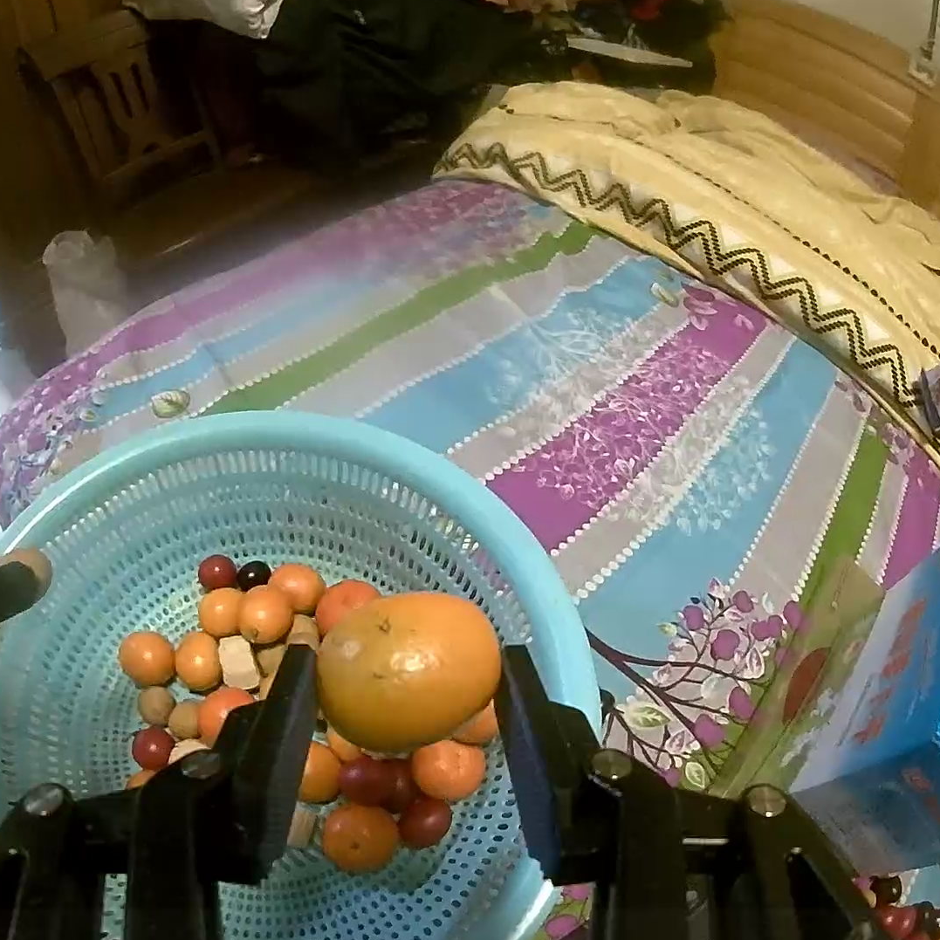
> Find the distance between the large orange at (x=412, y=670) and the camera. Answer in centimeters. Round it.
Approximately 11cm.
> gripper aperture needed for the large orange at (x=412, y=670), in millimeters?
Approximately 39mm.
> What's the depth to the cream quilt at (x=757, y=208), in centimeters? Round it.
Approximately 57cm.
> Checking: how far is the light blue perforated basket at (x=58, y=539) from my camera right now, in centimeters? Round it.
Approximately 29cm.
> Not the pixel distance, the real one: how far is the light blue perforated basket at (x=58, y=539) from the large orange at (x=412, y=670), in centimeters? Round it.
Approximately 28cm.
